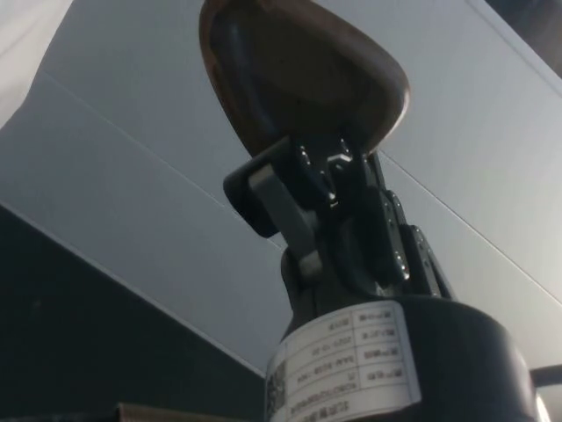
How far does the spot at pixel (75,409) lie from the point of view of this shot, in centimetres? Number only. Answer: 134.3
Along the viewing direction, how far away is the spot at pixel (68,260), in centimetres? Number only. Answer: 146.3
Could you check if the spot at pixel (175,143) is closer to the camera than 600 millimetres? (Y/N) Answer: N.
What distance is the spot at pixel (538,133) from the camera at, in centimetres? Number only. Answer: 119.8
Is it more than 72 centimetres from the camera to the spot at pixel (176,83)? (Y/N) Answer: Y.
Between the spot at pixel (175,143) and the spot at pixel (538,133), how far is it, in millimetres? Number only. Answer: 847
